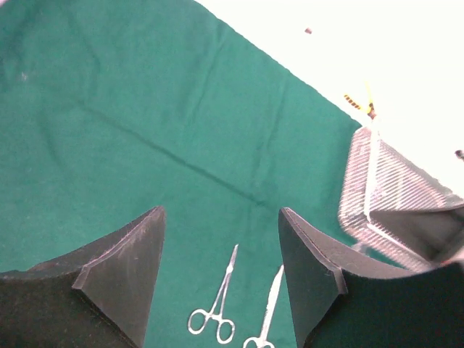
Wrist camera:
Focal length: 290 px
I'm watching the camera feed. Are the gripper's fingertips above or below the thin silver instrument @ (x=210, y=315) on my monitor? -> Above.
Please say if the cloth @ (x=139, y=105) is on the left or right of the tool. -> Left.
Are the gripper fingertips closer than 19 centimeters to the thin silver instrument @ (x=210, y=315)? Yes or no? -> No.
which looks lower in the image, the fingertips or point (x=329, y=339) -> Point (x=329, y=339).
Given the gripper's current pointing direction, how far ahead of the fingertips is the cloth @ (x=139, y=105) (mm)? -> Approximately 258 millimeters.
